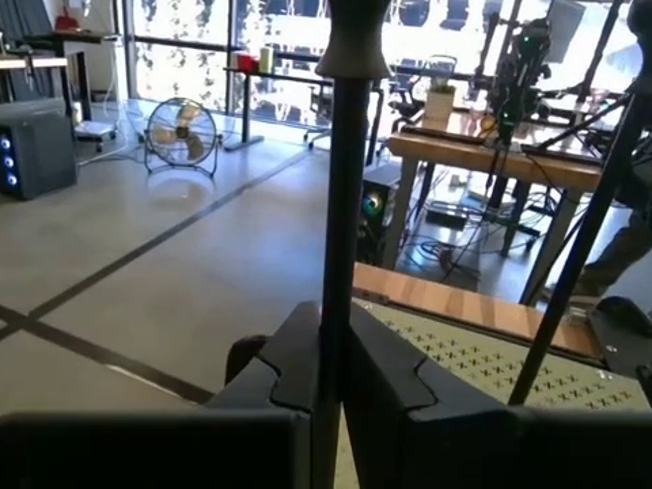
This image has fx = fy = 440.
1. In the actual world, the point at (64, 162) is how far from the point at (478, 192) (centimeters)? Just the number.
298.5
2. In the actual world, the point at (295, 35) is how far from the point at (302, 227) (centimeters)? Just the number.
245.1
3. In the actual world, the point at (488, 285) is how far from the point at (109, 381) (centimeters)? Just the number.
185.2
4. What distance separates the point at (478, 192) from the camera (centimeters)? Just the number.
330.0
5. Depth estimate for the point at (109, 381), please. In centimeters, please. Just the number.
147.5
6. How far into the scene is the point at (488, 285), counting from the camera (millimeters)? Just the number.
2367
